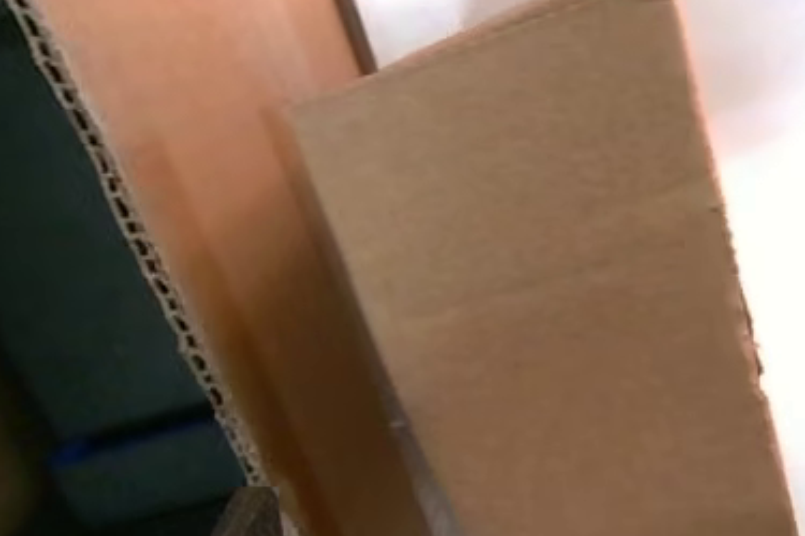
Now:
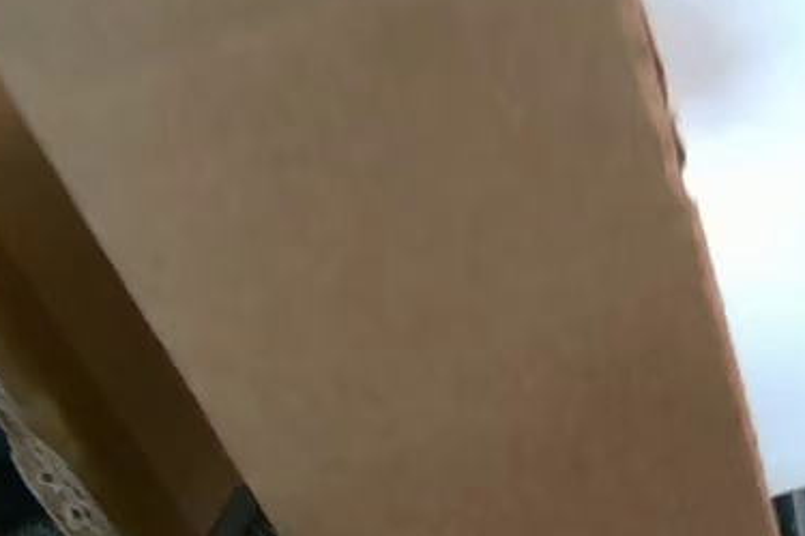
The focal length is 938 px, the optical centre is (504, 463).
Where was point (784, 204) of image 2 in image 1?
out of view
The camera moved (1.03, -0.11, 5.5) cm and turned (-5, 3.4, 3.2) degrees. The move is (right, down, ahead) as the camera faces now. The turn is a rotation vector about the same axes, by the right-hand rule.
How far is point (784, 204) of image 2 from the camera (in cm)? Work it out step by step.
In image 1: out of view, so can't triangulate
Depth by eye ~ 34.3 cm
